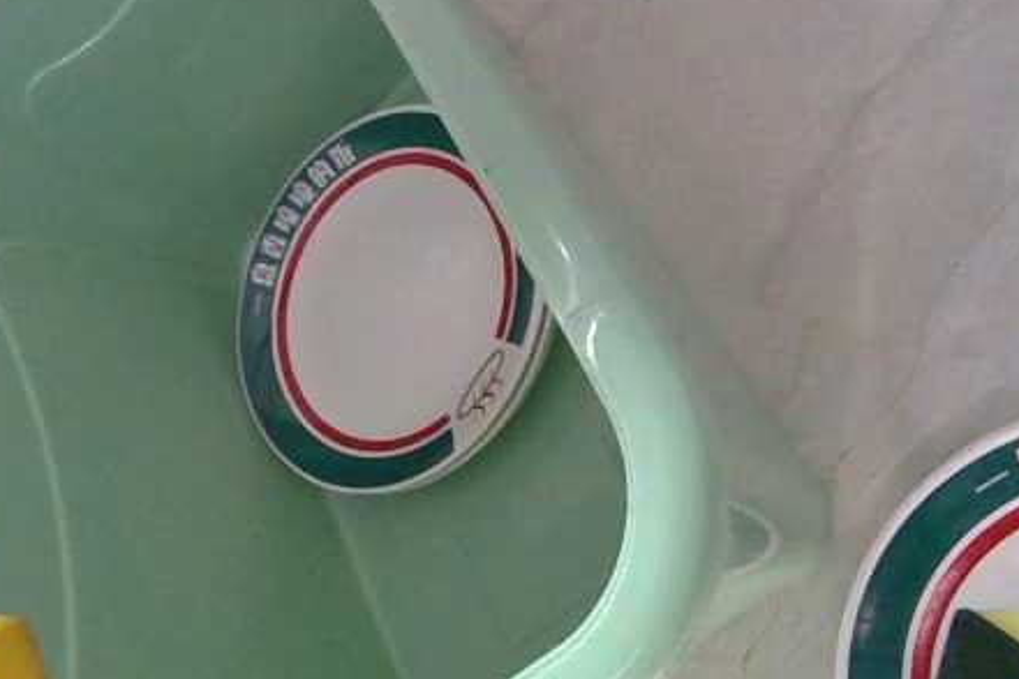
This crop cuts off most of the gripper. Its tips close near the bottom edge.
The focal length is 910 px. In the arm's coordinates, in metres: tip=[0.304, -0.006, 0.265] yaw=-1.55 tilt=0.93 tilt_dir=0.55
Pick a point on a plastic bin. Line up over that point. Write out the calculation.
Plastic bin: at (289, 663)
Going straight down, the gripper lands at: (921, 618)
Offset right in the image: about -0.232 m
Offset up in the image: about -0.017 m
Image right, in the arm's axes = (cos(yaw), sin(yaw)) = (cos(-1.55), sin(-1.55)) = (0.021, -1.000)
Image up, in the arm's axes = (-sin(yaw), cos(yaw)) = (1.000, 0.021)
Move = offset right * image right + offset up * image up = -0.232 * (0.021, -1.000) + (-0.017) * (1.000, 0.021) = (-0.022, 0.232) m
Target = tip + move = (0.304, -0.006) + (-0.022, 0.232) = (0.282, 0.226) m
Length of the move = sqrt((-0.022)^2 + 0.232^2) = 0.233 m
Lined up already (within 0.02 m)? 0.233 >= 0.02, so no
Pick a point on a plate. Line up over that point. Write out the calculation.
Plate: at (391, 326)
Going straight down, the gripper lands at: (921, 618)
Offset right in the image: about -0.212 m
Offset up in the image: about 0.131 m
Image right, in the arm's axes = (cos(yaw), sin(yaw)) = (cos(-1.55), sin(-1.55)) = (0.021, -1.000)
Image up, in the arm's axes = (-sin(yaw), cos(yaw)) = (1.000, 0.021)
Move = offset right * image right + offset up * image up = -0.212 * (0.021, -1.000) + 0.131 * (1.000, 0.021) = (0.127, 0.215) m
Target = tip + move = (0.304, -0.006) + (0.127, 0.215) = (0.431, 0.209) m
Length of the move = sqrt(0.127^2 + 0.215^2) = 0.250 m
Lined up already (within 0.02 m)? 0.250 >= 0.02, so no
